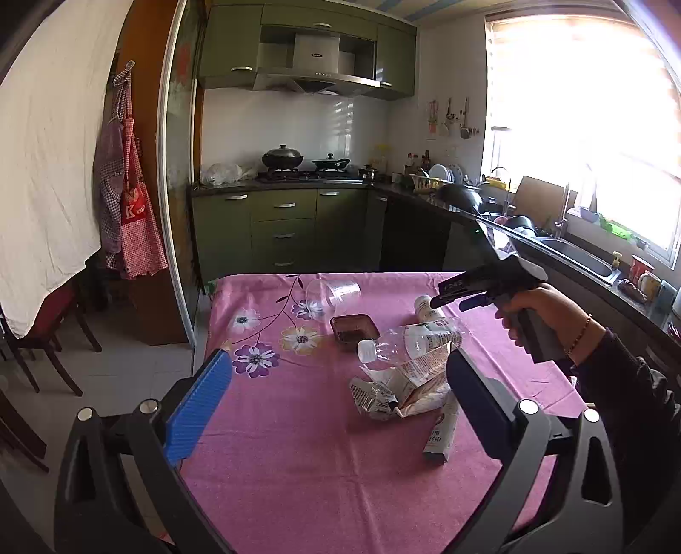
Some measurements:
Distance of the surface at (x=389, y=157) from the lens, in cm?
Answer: 227.5cm
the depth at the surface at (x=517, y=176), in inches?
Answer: 50.1in
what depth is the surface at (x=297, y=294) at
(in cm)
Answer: 52.7cm
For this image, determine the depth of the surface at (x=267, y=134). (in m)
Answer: 1.871m
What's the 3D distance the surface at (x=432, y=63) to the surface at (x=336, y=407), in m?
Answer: 2.444m
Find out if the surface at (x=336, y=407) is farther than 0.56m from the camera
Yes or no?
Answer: no
